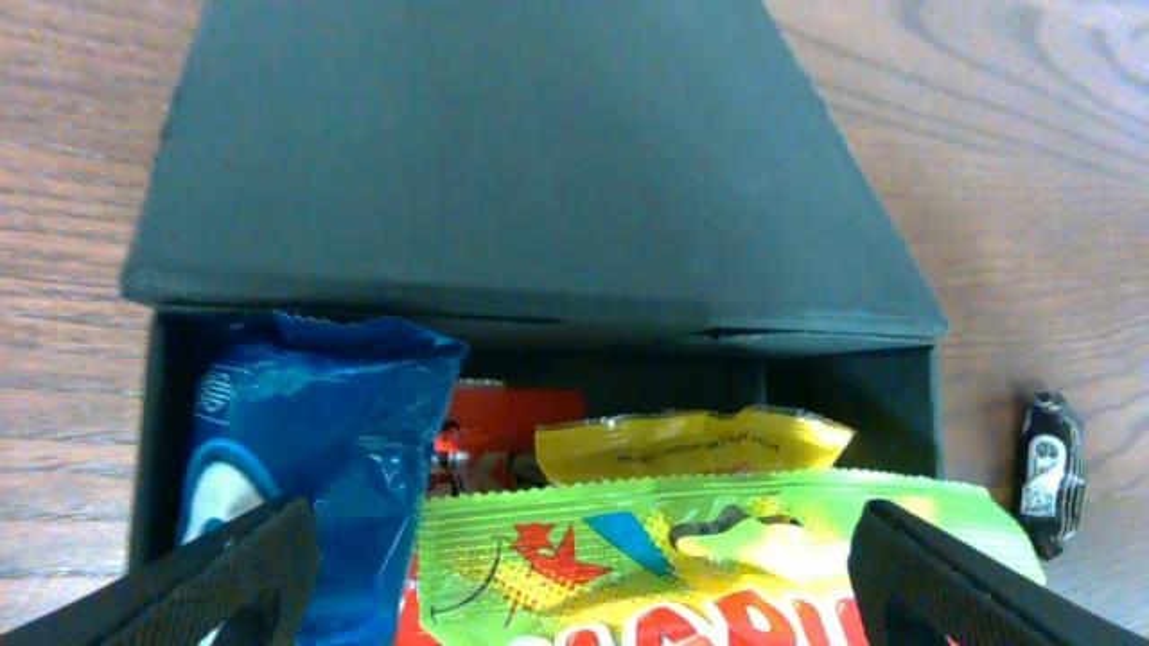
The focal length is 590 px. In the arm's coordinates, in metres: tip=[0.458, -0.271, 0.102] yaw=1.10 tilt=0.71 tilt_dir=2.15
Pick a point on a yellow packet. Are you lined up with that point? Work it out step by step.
Yellow packet: at (760, 440)
Where the gripper would land if lowered vertically: (523, 504)
Error right in the picture: about 0.080 m
Error up in the picture: about 0.010 m
Picture right, in the arm's axes = (cos(yaw), sin(yaw)) = (cos(1.10), sin(1.10)) = (0.454, 0.891)
Picture up, in the arm's axes = (-sin(yaw), cos(yaw)) = (-0.891, 0.454)
Move = error right * picture right + error up * picture up = 0.080 * (0.454, 0.891) + 0.010 * (-0.891, 0.454) = (0.027, 0.076) m
Goal = tip + move = (0.458, -0.271) + (0.027, 0.076) = (0.485, -0.195) m
Distance to move = sqrt(0.027^2 + 0.076^2) = 0.081 m
Lined up (within 0.02 m)? 0.081 >= 0.02, so no
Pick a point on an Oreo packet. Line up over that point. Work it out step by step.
Oreo packet: at (325, 395)
Where the gripper would land if lowered vertically: (523, 504)
Error right in the picture: about -0.039 m
Error up in the picture: about 0.022 m
Picture right, in the arm's axes = (cos(yaw), sin(yaw)) = (cos(1.10), sin(1.10)) = (0.454, 0.891)
Picture up, in the arm's axes = (-sin(yaw), cos(yaw)) = (-0.891, 0.454)
Move = error right * picture right + error up * picture up = -0.039 * (0.454, 0.891) + 0.022 * (-0.891, 0.454) = (-0.037, -0.025) m
Goal = tip + move = (0.458, -0.271) + (-0.037, -0.025) = (0.421, -0.296) m
Distance to move = sqrt((-0.037)^2 + (-0.025)^2) = 0.045 m
Lined up before the move (within 0.02 m)? 0.045 >= 0.02, so no
